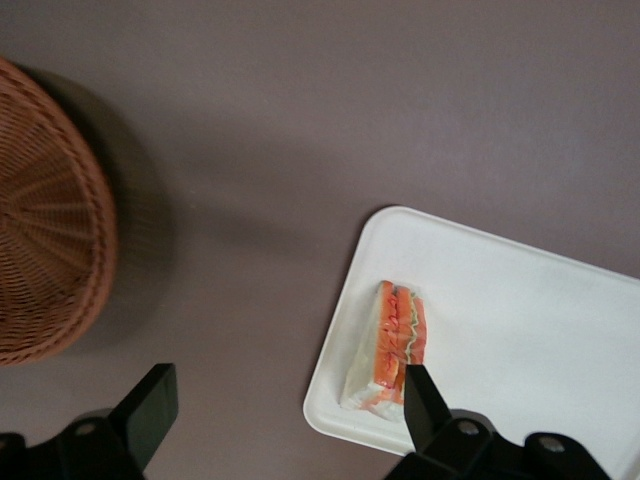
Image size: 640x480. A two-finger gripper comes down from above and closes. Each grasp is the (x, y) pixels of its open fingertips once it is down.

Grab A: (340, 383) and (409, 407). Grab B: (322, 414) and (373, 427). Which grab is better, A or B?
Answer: A

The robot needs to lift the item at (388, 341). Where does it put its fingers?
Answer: [[343, 361], [417, 392]]

